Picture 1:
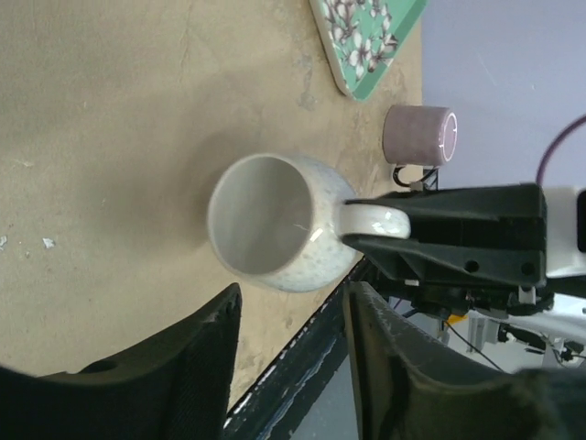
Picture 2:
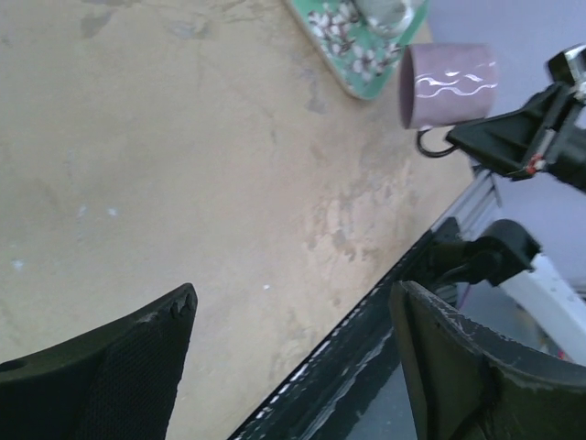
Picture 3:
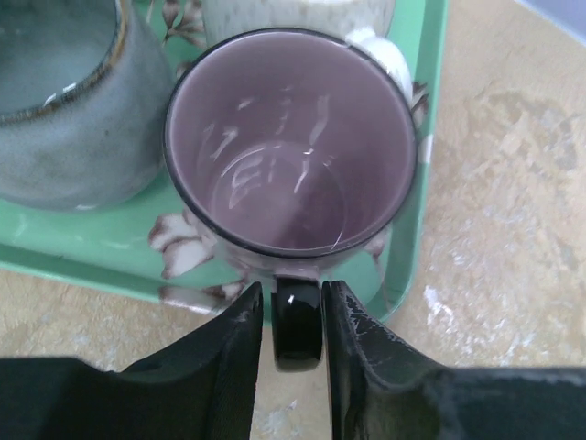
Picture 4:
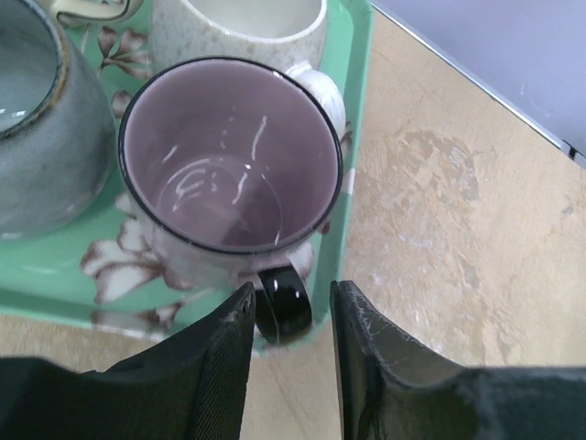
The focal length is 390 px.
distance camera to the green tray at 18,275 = 20.1 centimetres
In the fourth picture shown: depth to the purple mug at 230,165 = 21.4 centimetres
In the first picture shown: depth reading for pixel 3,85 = 20.3 centimetres
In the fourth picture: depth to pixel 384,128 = 29.9 centimetres
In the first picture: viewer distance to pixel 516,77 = 62.0 centimetres
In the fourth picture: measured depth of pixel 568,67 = 34.1 centimetres
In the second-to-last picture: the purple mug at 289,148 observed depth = 16.5 centimetres
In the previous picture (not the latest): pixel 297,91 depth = 15.2 centimetres
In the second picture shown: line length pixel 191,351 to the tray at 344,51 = 41.1 centimetres
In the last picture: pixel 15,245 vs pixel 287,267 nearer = pixel 287,267
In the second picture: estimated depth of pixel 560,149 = 37.5 centimetres
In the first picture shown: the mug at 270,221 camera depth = 26.8 centimetres
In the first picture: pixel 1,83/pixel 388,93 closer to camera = pixel 1,83
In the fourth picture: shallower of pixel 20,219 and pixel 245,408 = pixel 20,219
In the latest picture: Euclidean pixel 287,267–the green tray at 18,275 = 13.9 centimetres
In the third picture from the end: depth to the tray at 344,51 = 52.0 centimetres
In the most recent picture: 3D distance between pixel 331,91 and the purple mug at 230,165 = 6.6 centimetres
